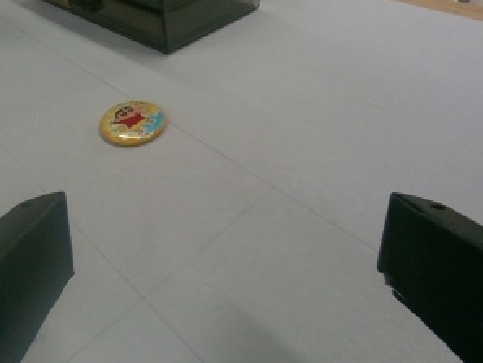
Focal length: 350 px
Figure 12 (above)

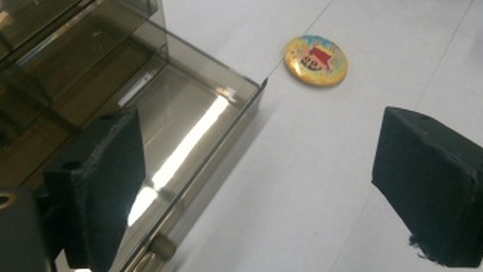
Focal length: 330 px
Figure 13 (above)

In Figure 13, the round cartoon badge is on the right.
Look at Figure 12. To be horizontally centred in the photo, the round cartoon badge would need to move right.
